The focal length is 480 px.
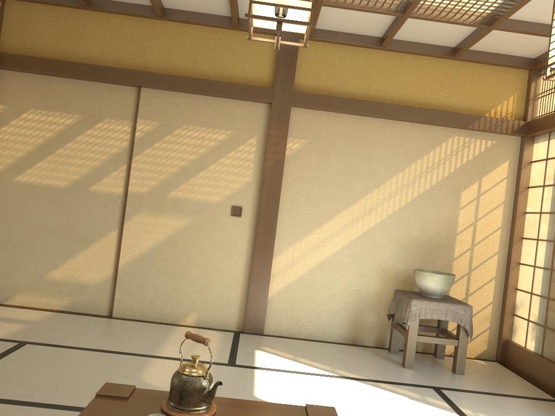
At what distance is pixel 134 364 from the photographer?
132 inches

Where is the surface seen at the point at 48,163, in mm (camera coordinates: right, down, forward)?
(-2206, -431, 4631)

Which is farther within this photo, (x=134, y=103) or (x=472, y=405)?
(x=134, y=103)

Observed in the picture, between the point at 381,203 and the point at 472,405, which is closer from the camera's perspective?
the point at 472,405

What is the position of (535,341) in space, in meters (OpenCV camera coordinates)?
(2.30, 1.19, 4.28)

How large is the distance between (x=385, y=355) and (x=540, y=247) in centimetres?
172

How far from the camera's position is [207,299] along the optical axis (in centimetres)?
465

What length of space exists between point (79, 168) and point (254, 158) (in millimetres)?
1692

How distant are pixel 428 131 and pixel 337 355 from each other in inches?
91.4

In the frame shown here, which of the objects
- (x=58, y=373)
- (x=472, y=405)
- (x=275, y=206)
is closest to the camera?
(x=58, y=373)

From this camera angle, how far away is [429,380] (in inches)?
150

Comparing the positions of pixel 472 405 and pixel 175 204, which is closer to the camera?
pixel 472 405

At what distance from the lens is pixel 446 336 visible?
436 centimetres

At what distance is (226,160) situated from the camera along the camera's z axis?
4.67 m

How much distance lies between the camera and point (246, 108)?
4684 mm

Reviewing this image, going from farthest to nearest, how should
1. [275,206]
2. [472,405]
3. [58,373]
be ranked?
[275,206] → [472,405] → [58,373]

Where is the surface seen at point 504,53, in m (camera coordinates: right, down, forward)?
(2.22, -1.51, 4.69)

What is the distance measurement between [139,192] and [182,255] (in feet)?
2.43

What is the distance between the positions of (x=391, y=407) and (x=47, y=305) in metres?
3.32

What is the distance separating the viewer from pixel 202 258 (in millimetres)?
4653

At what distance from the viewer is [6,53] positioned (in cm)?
453

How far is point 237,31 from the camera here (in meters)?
4.68

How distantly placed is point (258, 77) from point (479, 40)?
209 centimetres
